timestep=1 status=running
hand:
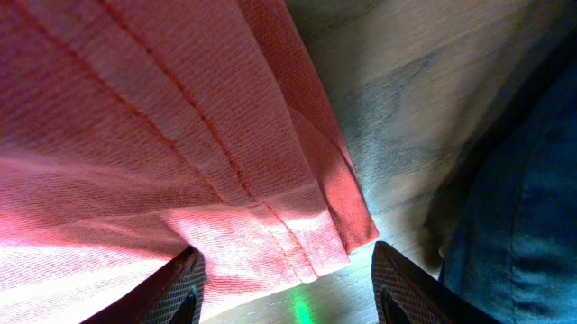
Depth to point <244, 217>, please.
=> Roughly 8.3 cm.
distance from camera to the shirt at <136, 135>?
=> Roughly 6.0 cm.
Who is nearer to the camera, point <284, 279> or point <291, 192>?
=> Point <291, 192>.
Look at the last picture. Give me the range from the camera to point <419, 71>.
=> Roughly 7.4 cm.
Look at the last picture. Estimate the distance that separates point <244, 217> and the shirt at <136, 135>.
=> Roughly 3.7 cm.
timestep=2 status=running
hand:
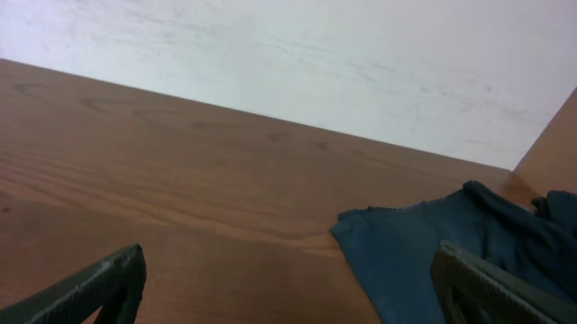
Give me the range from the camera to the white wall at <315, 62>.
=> Roughly 54.3 cm.
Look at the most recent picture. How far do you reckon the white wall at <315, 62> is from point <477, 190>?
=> Roughly 33.8 cm.
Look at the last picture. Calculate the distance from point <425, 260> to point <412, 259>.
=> Roughly 1.5 cm.
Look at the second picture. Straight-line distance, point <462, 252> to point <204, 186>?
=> Roughly 33.5 cm.
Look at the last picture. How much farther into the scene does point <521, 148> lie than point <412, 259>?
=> Roughly 30.3 cm.
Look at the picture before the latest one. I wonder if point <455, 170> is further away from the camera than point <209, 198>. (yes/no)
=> Yes.
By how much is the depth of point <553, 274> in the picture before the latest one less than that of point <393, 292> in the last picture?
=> 22.4 cm.
